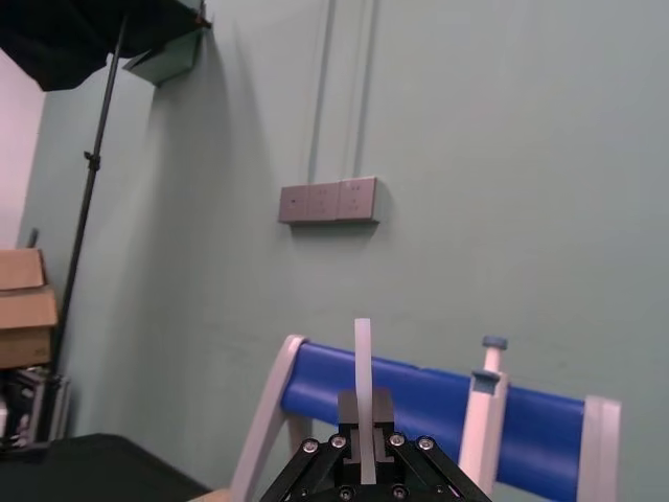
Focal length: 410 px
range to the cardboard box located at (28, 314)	160.3 centimeters
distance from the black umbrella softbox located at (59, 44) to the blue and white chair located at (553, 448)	148.7 centimeters
